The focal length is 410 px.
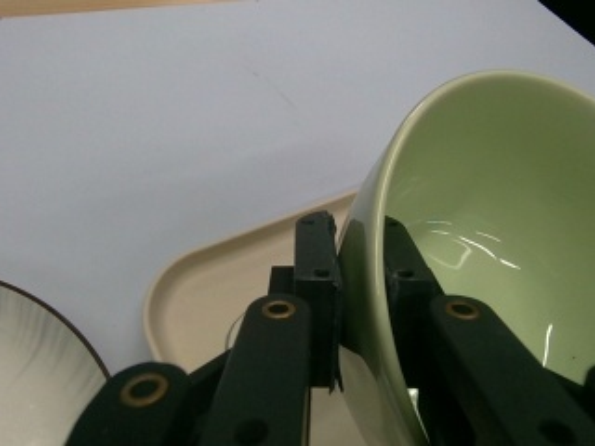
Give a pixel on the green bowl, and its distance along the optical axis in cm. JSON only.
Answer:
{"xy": [545, 251], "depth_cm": 14.0}

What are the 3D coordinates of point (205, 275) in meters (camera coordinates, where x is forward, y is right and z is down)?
(0.208, -0.047, 0.027)

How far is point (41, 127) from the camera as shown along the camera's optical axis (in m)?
0.240

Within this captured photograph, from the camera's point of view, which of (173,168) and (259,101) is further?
(259,101)

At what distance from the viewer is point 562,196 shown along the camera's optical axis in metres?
0.128

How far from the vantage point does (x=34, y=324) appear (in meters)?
0.157

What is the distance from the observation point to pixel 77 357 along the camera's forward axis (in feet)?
0.498

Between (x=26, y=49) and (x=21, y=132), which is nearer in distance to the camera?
(x=21, y=132)

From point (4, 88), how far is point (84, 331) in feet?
0.559

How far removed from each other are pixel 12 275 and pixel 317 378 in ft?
0.582

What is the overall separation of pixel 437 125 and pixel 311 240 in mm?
52

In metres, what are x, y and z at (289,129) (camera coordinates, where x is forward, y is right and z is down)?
(0.285, -0.006, -0.066)

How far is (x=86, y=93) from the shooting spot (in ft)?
0.861

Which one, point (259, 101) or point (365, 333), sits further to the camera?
point (259, 101)

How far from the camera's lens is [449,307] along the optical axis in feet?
0.228

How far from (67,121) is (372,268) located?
0.241 metres

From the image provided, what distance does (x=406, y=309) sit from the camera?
73 mm

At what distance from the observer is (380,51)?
37.0cm
